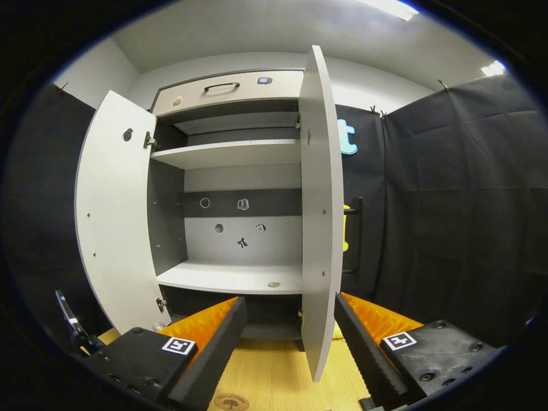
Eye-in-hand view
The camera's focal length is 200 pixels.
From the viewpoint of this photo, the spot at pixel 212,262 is seventy-four centimetres away.
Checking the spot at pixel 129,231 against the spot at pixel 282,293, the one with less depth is the spot at pixel 129,231.
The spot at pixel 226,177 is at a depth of seventy-six centimetres.
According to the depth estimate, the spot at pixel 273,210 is seventy-seven centimetres from the camera.
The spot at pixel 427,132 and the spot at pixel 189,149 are one hundred fifteen centimetres apart.
